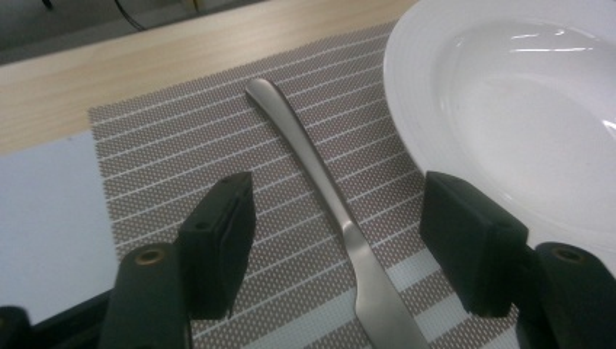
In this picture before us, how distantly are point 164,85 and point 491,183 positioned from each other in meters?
0.211

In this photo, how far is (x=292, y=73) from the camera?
20.3cm

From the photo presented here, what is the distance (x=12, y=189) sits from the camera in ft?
0.499

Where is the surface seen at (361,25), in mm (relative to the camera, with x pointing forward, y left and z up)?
(248, -42, 118)

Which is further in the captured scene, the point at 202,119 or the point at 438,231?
the point at 202,119

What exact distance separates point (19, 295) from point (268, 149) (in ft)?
0.409

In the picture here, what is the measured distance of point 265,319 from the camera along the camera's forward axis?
0.132 m

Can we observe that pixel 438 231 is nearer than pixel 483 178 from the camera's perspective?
Yes

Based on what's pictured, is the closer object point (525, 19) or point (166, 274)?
point (166, 274)

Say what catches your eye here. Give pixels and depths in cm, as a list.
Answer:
- knife (336, 207): 15.7 cm
- white plate (523, 109): 19.0 cm
- striped placemat (167, 137): 17.3 cm

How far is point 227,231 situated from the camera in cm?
7.5

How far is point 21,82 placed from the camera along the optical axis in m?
0.207

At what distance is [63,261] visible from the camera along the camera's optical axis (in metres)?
0.137

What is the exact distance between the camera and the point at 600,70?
0.651 ft

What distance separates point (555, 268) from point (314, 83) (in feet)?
0.538

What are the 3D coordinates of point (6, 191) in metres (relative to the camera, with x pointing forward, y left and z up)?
(0.152, 0.146, -0.008)

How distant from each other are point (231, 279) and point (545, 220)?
15.4 centimetres

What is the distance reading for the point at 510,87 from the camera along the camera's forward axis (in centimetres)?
19.7
